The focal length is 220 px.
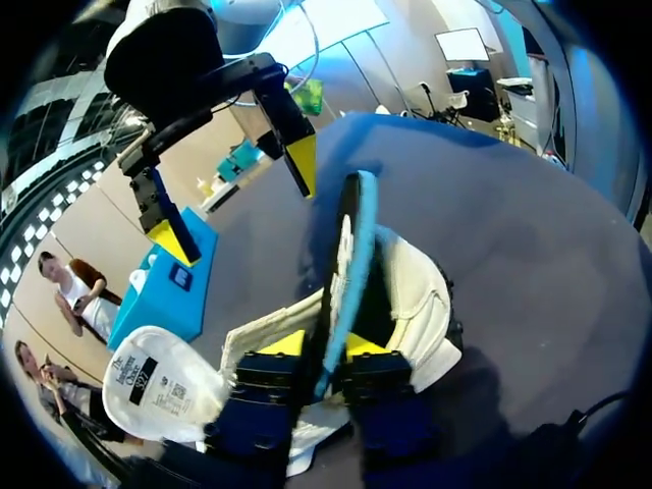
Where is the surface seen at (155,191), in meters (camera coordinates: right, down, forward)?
(-0.110, -0.038, 0.105)

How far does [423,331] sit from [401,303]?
0.069 ft

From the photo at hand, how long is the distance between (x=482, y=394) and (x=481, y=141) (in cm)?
37.2

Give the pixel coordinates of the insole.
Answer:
[351,234]

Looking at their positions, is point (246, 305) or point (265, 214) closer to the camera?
point (246, 305)

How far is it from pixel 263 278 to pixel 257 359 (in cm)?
26.5

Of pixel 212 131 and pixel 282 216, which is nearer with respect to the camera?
pixel 282 216

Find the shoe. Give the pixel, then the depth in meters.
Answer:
[423,307], 0.090 meters

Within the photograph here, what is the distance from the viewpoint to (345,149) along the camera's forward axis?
0.51 meters

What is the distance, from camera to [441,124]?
0.36m

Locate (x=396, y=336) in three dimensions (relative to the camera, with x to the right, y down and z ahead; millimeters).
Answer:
(34, 41, 92)

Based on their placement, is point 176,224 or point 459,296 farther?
point 459,296

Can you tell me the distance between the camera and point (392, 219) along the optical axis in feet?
0.88

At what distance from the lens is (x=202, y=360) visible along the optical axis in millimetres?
107

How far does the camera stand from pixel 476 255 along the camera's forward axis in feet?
0.58

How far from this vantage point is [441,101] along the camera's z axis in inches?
50.91

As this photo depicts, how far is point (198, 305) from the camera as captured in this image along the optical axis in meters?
0.37

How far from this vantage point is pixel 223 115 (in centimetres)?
174.7

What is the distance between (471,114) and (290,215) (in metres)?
2.51
